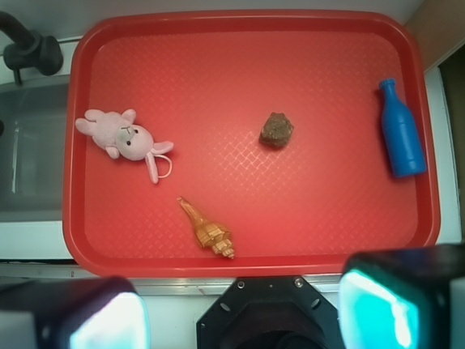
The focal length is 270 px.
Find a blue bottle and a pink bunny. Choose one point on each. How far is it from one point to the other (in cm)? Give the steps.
Blue bottle: pixel (398, 125), depth ≈ 28.2 cm
Pink bunny: pixel (112, 129), depth ≈ 26.9 cm
Offset across the image ≈ 30.3 cm
Depth offset = 28.2 − 26.9 = 1.3 cm
Distance = √(offset across the image² + depth offset²) = √(30.3² + 1.3²) = 30.3 cm
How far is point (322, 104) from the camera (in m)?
0.307
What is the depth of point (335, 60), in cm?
31.2
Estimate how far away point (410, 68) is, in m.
0.304
